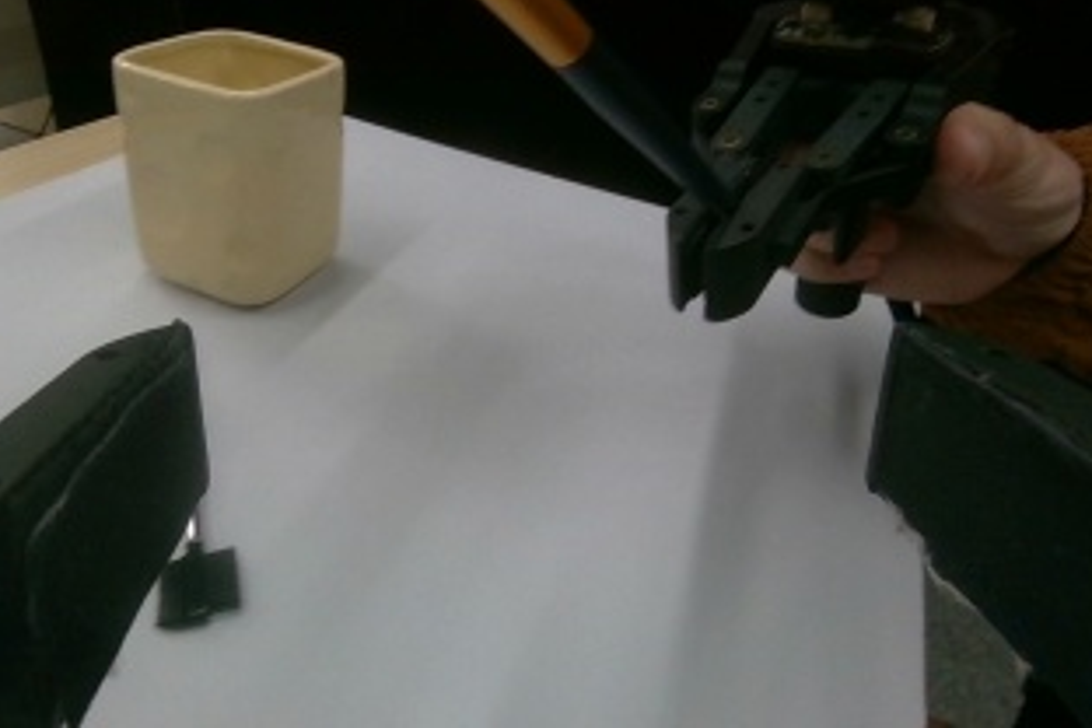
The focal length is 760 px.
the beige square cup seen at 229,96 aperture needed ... 9.8cm
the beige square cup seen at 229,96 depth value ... 30.9cm
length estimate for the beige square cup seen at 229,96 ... 13.8cm
